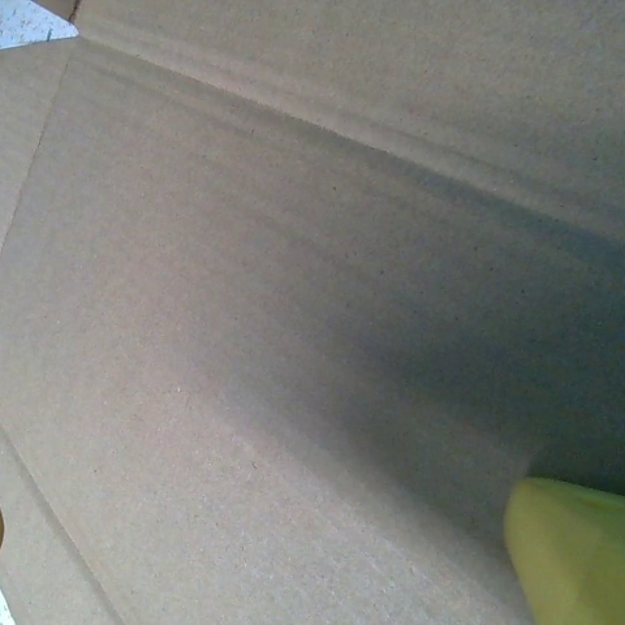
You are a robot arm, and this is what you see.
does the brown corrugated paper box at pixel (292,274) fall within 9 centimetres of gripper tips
Yes.
